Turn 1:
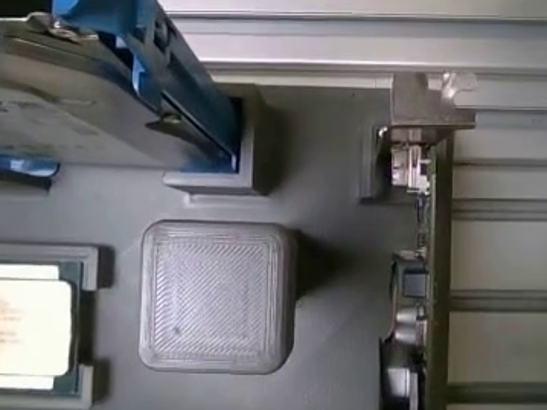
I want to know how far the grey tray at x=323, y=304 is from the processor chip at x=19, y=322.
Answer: It comes to 122 mm.
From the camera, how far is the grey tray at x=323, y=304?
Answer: Approximately 253 mm.
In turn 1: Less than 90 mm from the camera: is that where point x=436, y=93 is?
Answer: No.
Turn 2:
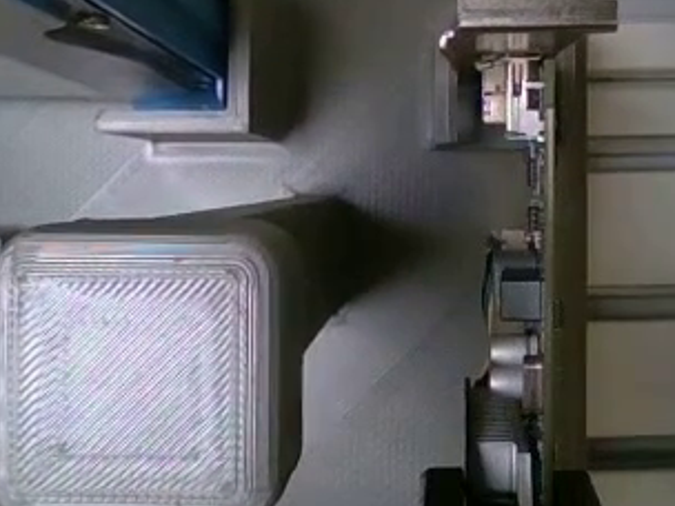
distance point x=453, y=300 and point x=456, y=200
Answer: Estimated: 26 mm.
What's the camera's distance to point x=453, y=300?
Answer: Roughly 226 mm.
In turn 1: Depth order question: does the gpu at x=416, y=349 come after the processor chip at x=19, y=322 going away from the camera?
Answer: No.
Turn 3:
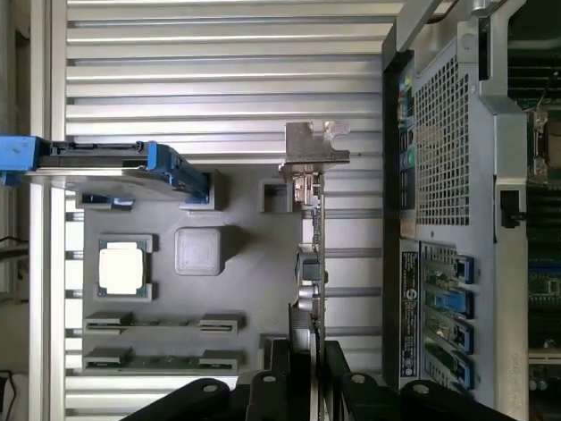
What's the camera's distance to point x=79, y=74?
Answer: About 365 mm from the camera.
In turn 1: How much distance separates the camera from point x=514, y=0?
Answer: Approximately 256 mm.
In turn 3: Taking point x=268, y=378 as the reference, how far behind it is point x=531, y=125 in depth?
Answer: by 238 mm
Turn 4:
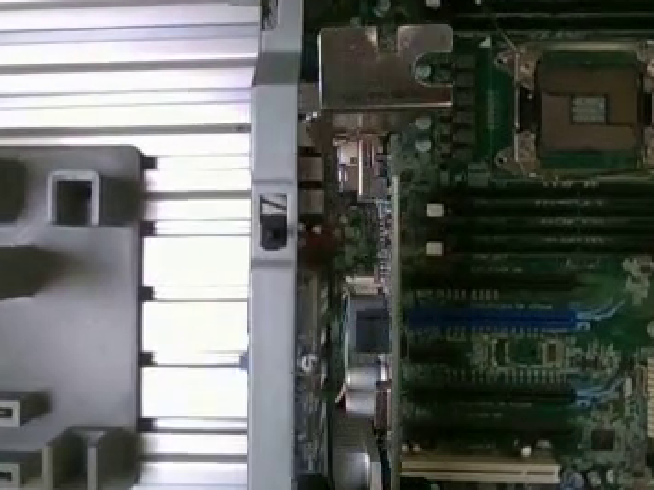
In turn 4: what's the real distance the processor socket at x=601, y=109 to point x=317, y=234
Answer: approx 172 mm
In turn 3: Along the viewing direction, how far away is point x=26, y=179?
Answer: 222 mm from the camera.
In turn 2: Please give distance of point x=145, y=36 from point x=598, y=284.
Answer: 136 mm
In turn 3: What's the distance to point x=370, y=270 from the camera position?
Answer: About 355 mm.
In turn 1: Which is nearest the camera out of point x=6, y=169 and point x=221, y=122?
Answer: Point x=221, y=122, I think.
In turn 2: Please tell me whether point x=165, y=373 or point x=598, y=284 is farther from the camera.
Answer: That would be point x=598, y=284.
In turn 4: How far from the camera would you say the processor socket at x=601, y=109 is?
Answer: Roughly 403 mm from the viewpoint.
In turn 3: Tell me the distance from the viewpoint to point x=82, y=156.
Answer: 203 mm, roughly.
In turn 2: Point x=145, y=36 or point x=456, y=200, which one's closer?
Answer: Point x=145, y=36, I think.
